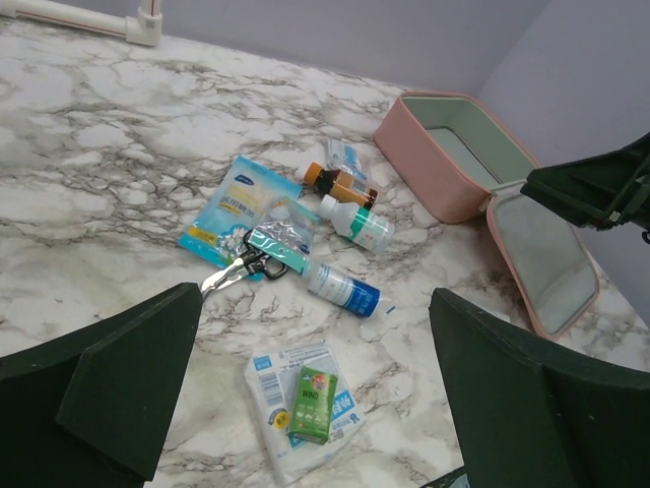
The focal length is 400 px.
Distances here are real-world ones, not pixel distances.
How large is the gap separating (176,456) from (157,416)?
23.6 cm

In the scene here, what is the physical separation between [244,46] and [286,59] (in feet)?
0.288

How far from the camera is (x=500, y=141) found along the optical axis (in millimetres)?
775

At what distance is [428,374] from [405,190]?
0.311 meters

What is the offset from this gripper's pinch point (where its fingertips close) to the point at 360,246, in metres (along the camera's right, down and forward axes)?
(0.049, -0.022, 0.381)

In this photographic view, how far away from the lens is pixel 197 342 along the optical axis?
36.8 centimetres

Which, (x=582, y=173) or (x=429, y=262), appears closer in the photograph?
(x=582, y=173)

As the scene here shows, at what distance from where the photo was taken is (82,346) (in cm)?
8.6

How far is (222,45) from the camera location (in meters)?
0.695

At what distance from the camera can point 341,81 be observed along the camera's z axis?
0.787m

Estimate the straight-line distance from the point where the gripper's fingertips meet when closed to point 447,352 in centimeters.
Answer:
5.2

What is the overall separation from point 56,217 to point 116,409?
369 millimetres

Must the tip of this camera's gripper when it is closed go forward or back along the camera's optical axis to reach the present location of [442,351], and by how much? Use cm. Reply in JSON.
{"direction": "back", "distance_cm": 1.8}

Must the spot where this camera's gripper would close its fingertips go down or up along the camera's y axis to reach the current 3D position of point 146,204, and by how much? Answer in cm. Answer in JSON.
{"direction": "up", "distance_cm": 6.7}

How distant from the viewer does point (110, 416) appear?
0.291 ft

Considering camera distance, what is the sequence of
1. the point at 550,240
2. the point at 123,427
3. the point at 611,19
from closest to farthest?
the point at 123,427 < the point at 550,240 < the point at 611,19

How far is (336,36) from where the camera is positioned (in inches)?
29.88

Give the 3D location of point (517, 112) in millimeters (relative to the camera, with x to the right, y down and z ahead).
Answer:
(451, -324, 937)

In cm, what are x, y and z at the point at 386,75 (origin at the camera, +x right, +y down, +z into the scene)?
(13.0, -38.3, 87.6)

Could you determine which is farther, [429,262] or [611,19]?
[611,19]

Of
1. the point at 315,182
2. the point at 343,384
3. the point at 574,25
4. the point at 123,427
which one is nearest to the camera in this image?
the point at 123,427

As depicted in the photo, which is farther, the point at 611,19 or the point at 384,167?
the point at 611,19

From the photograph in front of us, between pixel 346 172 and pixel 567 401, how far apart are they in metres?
0.517

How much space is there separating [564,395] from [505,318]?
1.797 feet

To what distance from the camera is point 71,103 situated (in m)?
0.474

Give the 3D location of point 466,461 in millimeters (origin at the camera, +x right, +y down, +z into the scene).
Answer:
(39, 59, 109)

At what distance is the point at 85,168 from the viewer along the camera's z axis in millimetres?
428
